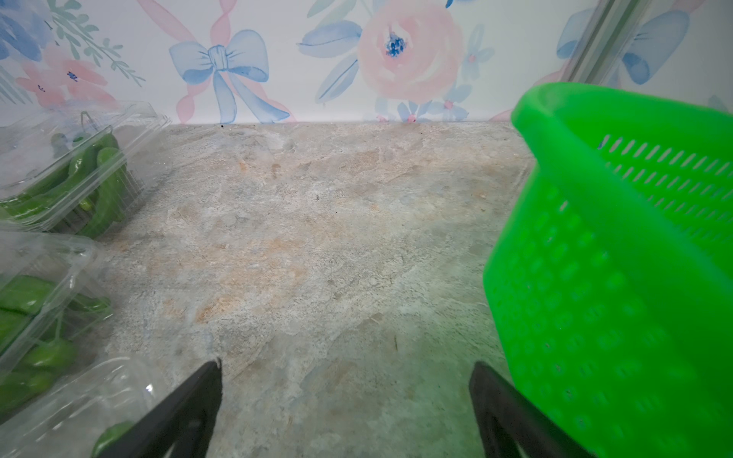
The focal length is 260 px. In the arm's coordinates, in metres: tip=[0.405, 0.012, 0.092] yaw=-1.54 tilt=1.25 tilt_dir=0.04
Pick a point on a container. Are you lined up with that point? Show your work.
Container: pixel (72, 186)
Where the gripper would land, going straight down: (355, 423)
Gap right in the image ~ -0.232 m
Gap up in the image ~ 0.139 m
Image right, in the arm's axes = (cos(yaw), sin(yaw)) = (cos(-1.54), sin(-1.54)) = (0.031, -1.000)
Image up, in the arm's axes = (-sin(yaw), cos(yaw)) = (1.000, 0.031)
Move = gap right * image right + gap up * image up = -0.232 * (0.031, -1.000) + 0.139 * (1.000, 0.031) = (0.132, 0.236) m
Goal = tip + move = (0.405, 0.012) + (0.132, 0.236) = (0.537, 0.248) m
Distance to move = sqrt(0.132**2 + 0.236**2) = 0.270 m
Lined up (within 0.02 m)? 0.270 >= 0.02, so no
